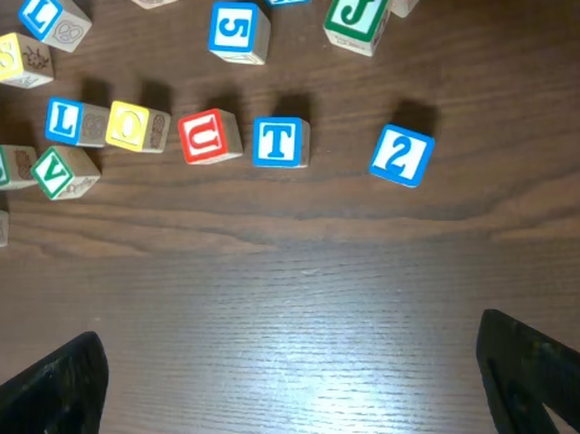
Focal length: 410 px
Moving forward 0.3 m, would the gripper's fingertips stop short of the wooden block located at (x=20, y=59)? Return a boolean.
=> False
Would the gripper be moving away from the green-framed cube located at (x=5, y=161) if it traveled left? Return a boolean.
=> False
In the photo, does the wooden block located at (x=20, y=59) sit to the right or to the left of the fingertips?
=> Left
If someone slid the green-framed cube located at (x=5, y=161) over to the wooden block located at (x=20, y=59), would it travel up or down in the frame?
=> Up
